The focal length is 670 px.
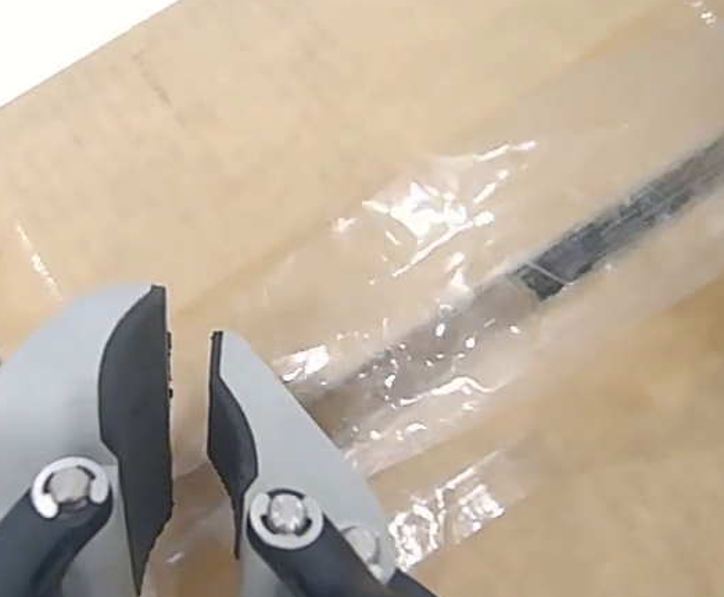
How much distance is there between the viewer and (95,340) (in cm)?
10.4

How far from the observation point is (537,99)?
18.5 centimetres

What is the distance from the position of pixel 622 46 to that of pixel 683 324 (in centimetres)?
7.4

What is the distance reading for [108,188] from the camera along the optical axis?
6.41 inches

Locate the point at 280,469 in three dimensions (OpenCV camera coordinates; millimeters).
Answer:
(-12, 25, 98)

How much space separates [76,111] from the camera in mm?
170

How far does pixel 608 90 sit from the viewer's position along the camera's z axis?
0.613ft

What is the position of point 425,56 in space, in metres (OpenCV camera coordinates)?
(0.016, -0.063, 0.187)

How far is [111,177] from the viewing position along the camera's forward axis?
16.4cm

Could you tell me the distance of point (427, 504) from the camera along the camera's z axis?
0.148 metres

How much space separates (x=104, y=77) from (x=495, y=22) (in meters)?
0.105

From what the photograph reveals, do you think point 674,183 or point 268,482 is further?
point 674,183

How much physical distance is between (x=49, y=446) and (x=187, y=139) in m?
0.103

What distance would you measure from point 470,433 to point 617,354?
39mm

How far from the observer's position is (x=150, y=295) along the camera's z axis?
0.383ft

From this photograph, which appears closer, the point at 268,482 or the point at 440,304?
the point at 268,482

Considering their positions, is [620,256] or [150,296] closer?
[150,296]
